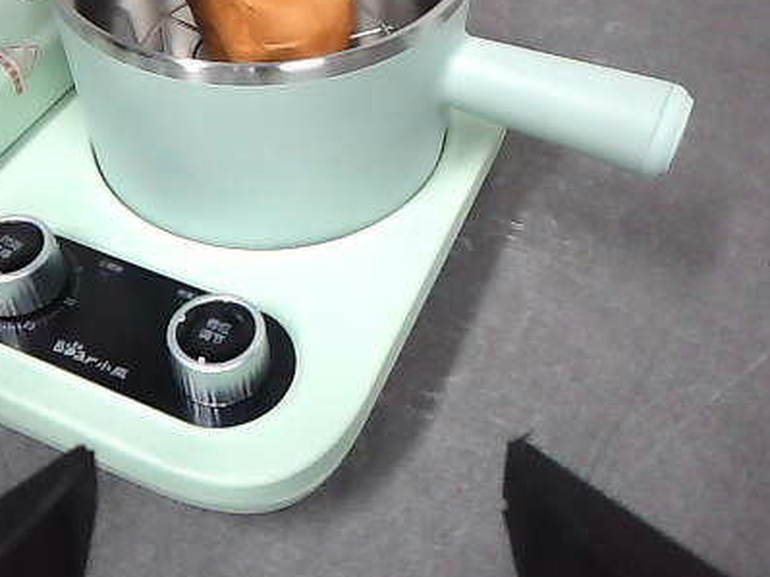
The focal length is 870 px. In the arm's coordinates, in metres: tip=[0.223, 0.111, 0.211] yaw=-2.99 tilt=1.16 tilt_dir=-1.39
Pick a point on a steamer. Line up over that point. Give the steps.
Steamer: pixel (263, 72)
Going straight down, the gripper lands: below the image
Error right in the image ~ -0.014 m
Error up in the image ~ 0.171 m
Image right, in the arm's axes = (cos(yaw), sin(yaw)) = (cos(-2.99), sin(-2.99)) = (-0.989, -0.151)
Image up, in the arm's axes = (-sin(yaw), cos(yaw)) = (0.151, -0.989)
Move = error right * image right + error up * image up = -0.014 * (-0.989, -0.151) + 0.171 * (0.151, -0.989) = (0.040, -0.167) m
New position = tip + move = (0.223, 0.111) + (0.040, -0.167) = (0.263, -0.056) m
Length of the move = sqrt(0.040**2 + (-0.167)**2) = 0.172 m
Lined up before moving (within 0.02 m)? 0.172 >= 0.02, so no
